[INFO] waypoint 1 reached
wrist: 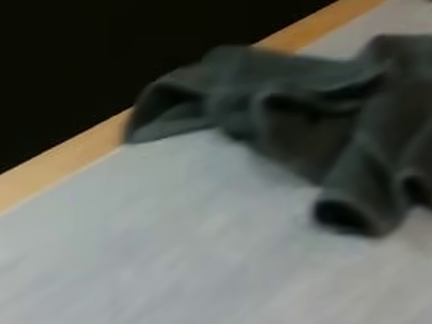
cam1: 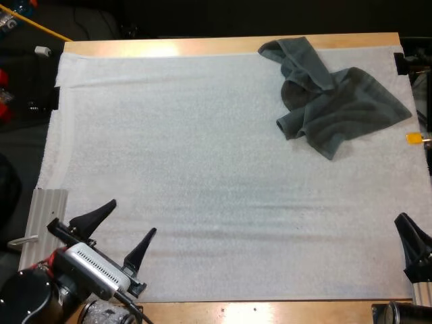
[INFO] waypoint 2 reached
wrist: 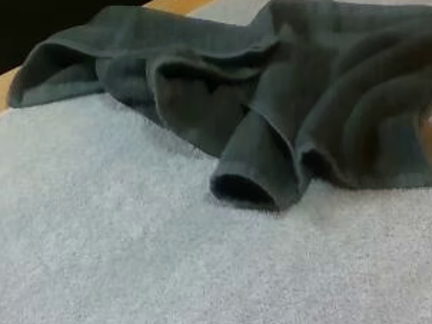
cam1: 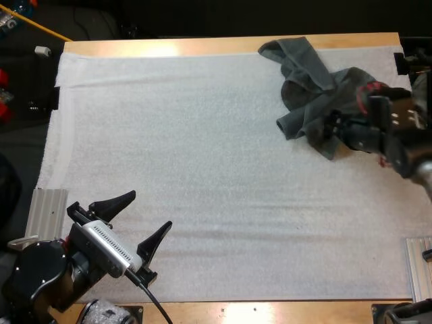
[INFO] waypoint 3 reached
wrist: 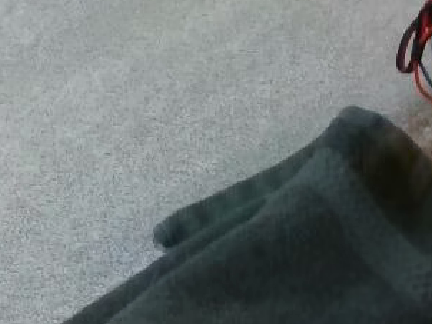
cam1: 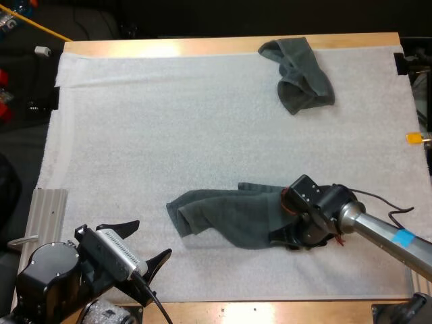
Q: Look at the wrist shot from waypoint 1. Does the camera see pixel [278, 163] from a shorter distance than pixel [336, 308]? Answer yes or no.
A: no
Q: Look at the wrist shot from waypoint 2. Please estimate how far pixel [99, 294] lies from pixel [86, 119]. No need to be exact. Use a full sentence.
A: A straight line from pixel [99, 294] to pixel [86, 119] would be 188 mm long.
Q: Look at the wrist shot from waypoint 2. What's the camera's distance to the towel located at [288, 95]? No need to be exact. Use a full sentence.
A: The distance from the camera to the towel located at [288, 95] is 596 mm.
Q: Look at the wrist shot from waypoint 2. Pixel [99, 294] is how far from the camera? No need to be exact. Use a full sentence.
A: The image puts pixel [99, 294] at a depth of 524 mm.
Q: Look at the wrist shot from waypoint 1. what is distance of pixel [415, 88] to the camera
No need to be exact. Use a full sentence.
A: Pixel [415, 88] sits 585 mm from the camera.
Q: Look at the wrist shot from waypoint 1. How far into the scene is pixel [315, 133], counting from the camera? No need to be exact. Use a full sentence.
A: In camera coordinates, pixel [315, 133] has a depth of 597 mm.
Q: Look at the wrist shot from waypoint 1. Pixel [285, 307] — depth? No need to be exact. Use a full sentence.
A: From where the picture was taken, pixel [285, 307] is about 487 mm away.
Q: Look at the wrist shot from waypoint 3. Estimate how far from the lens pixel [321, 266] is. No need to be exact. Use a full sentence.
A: The z-distance from the camera to pixel [321, 266] is 439 mm.
